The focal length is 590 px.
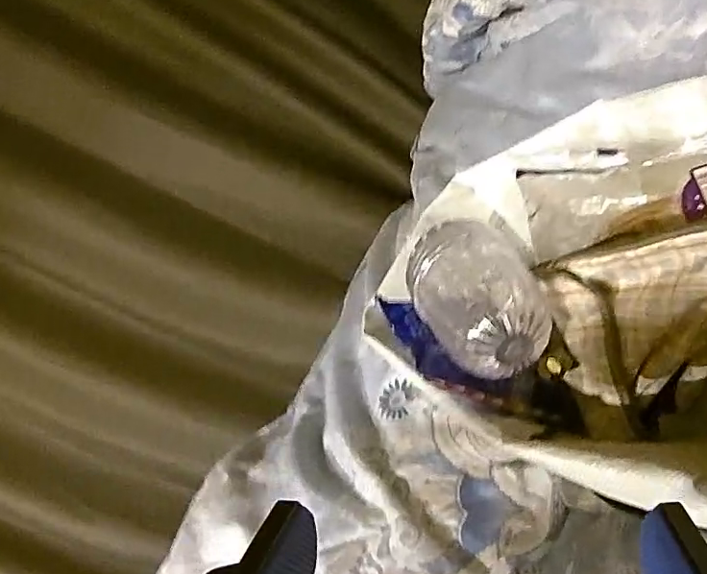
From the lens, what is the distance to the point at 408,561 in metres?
0.29

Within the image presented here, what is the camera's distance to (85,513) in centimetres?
96.2

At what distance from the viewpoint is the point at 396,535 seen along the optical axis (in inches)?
11.82

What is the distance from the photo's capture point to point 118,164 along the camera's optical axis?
111.1cm

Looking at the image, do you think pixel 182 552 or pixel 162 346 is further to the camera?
pixel 162 346

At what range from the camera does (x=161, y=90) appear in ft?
3.87

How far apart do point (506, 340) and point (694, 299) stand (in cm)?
6.2

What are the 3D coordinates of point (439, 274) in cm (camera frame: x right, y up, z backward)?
(2.9, 0.4, -20.1)

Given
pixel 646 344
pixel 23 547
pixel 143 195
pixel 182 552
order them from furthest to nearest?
pixel 143 195
pixel 23 547
pixel 182 552
pixel 646 344

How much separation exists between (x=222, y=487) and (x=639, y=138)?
0.35 m

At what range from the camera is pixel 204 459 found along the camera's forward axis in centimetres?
109.7

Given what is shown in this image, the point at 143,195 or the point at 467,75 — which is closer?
the point at 467,75

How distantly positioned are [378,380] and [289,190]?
952 mm

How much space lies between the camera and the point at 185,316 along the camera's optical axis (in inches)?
44.61

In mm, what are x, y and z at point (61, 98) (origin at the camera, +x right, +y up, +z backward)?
(-614, 391, -1066)

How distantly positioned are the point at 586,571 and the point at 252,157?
3.824 feet

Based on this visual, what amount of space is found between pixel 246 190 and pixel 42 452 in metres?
0.67

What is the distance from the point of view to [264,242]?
1.24 metres

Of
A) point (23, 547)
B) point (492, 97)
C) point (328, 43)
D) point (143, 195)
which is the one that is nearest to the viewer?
point (492, 97)

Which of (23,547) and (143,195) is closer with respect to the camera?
(23,547)

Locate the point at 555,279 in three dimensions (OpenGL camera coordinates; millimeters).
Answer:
(67, 3, -190)

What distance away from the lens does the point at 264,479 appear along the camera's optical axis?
0.40 metres

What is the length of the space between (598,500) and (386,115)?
136.1 centimetres
